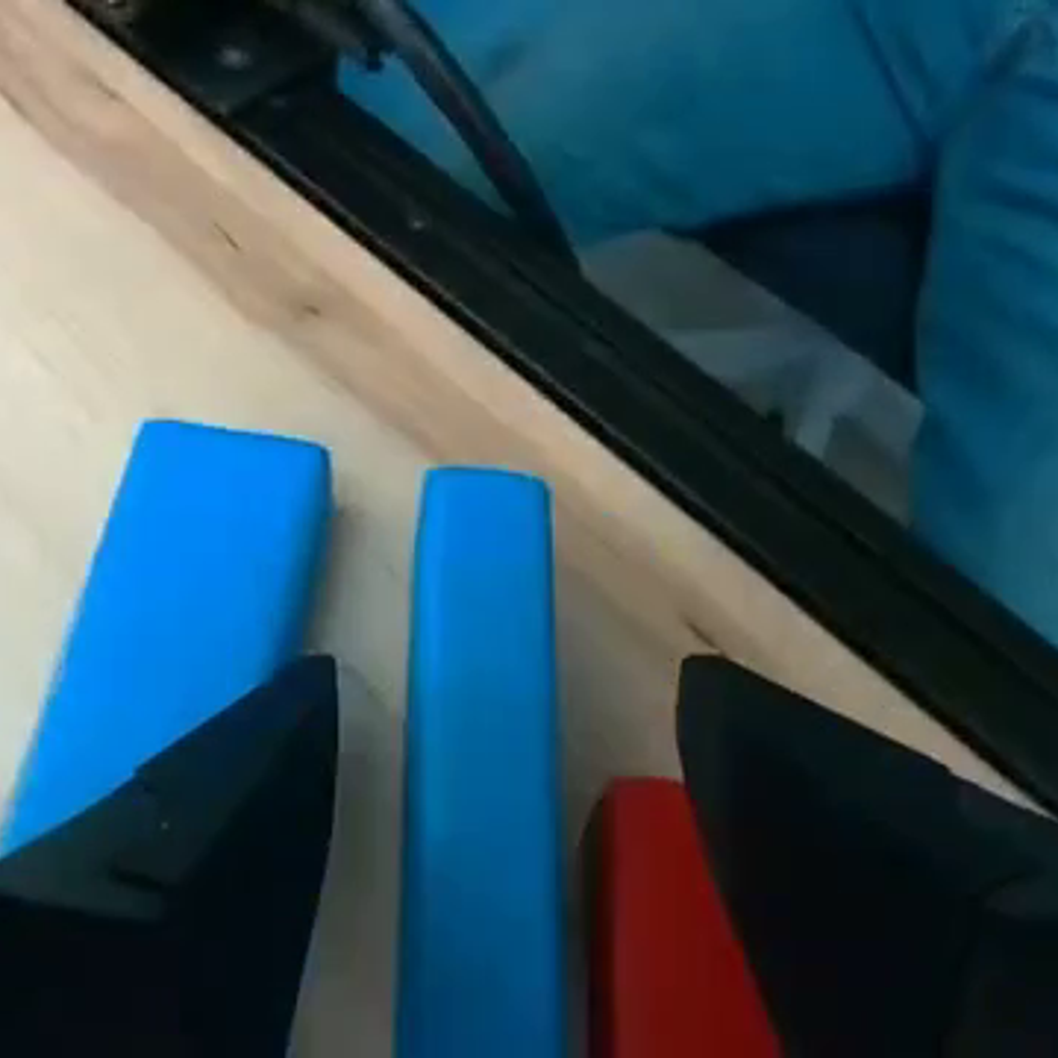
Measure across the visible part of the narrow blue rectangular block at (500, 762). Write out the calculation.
Real size: about 1.6 cm
Opposite edges: (407, 762), (556, 762)
Apparent size = 556 - 407 = 149 px
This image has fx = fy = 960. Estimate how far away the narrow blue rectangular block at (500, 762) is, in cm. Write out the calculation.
Distance from the camera = focal length * real size / apparent size = 960 * 1.6 / 149 = 10.3 cm
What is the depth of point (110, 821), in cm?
6.7
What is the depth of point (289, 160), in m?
0.151
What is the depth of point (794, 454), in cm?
13.6
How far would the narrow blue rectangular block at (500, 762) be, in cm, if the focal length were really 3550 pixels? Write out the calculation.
Distance from the camera = focal length * real size / apparent size = 3550 * 1.6 / 149 = 38.1 cm
